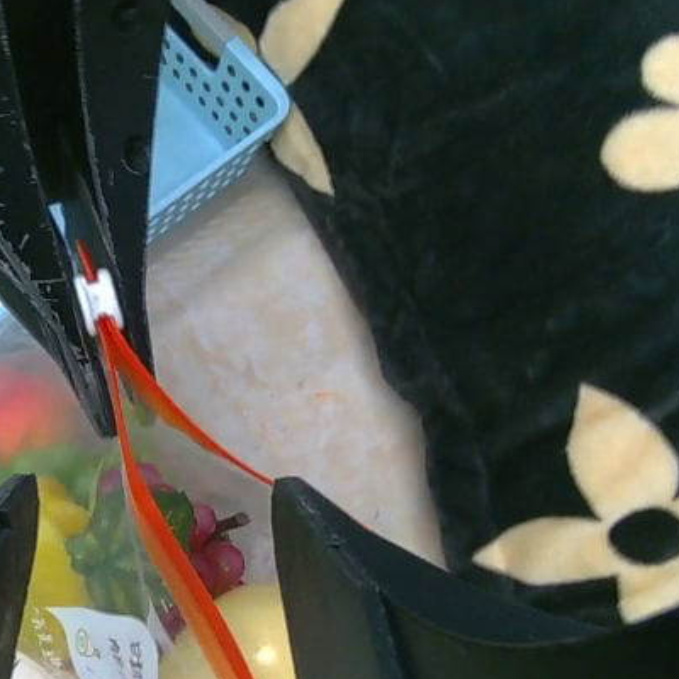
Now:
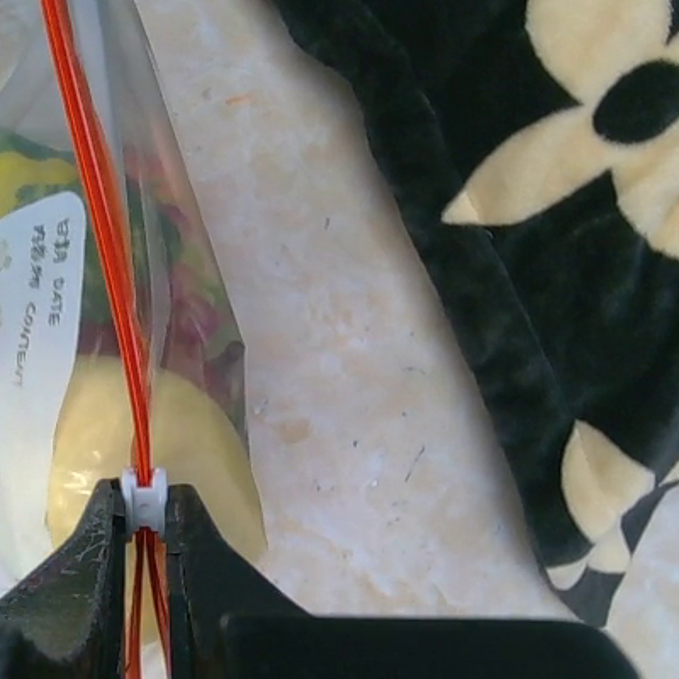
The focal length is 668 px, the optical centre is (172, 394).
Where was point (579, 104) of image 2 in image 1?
[599, 518]
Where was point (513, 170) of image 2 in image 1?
[539, 544]
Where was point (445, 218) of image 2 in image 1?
[476, 557]
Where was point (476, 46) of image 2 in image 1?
[526, 442]
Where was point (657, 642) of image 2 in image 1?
out of view
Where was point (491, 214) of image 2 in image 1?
[514, 569]
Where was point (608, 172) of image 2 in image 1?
[614, 577]
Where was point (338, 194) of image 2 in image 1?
[391, 493]
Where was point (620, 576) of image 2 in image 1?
out of view
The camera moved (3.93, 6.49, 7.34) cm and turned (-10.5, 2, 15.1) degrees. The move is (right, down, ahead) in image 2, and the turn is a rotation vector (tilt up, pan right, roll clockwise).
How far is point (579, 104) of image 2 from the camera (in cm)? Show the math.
In image 1: (599, 518)
Lens distortion: small
Corrected for the turn = (599, 518) rotated by (10.5, -2, -15.1) degrees = (568, 285)
Disparity in y = 285 - 104 = 181 px
Pixels from centre = 285 - 394 = -109 px
Depth = (focal length * move down - pixels from centre * move ahead) / disparity = (668 * 6.49 - (-109) * 7.34) / 181 = (4335.32 - (-800.06)) / 181 = 5135.38 / 181 = 28.4 cm
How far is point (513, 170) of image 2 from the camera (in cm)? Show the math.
In image 1: (539, 544)
Lens distortion: small
Corrected for the turn = (539, 544) rotated by (10.5, -2, -15.1) degrees = (515, 325)
Disparity in y = 325 - 170 = 155 px
Pixels from centre = 325 - 394 = -69 px
Depth = (focal length * move down - pixels from centre * move ahead) / disparity = (668 * 6.49 - (-69) * 7.34) / 155 = (4335.32 - (-506.46)) / 155 = 4841.78 / 155 = 31.2 cm
